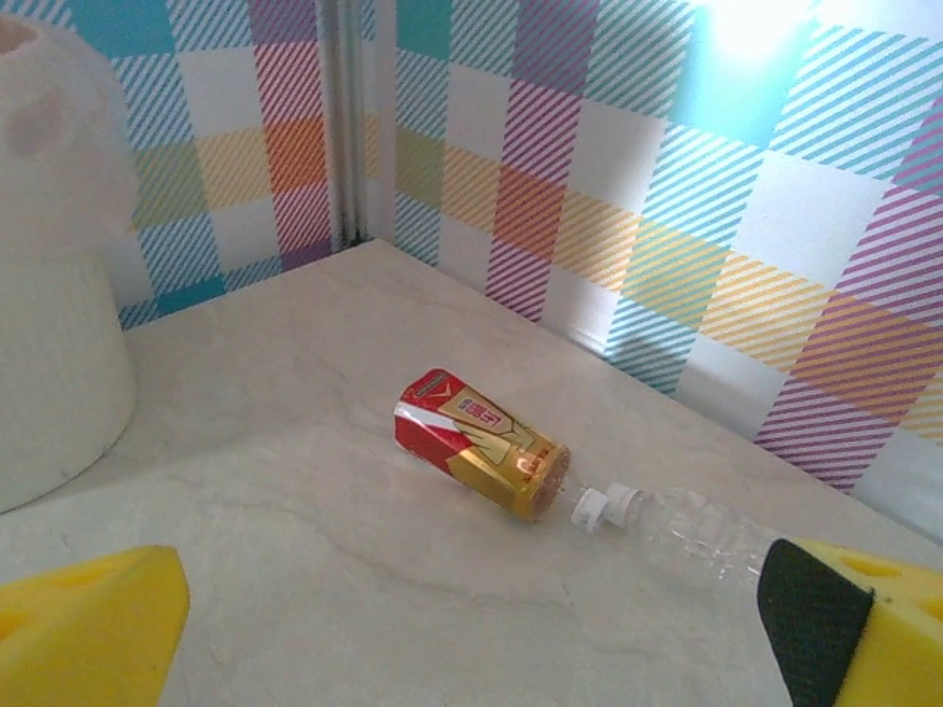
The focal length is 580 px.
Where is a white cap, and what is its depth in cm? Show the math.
Pixel: (590, 510)
Edge pixels: (581, 527), (599, 490)
Apparent size = √((599 − 581)² + (527 − 490)²) = 41 px
True size ≈ 3.0 cm
Depth = focal length × true size / apparent size = 580 × 3.0 / 41 = 42.4 cm
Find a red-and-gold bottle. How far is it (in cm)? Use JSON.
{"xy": [479, 444], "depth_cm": 44.3}
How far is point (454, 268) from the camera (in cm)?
75.8
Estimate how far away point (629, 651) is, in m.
0.382
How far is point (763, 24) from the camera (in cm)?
42.0
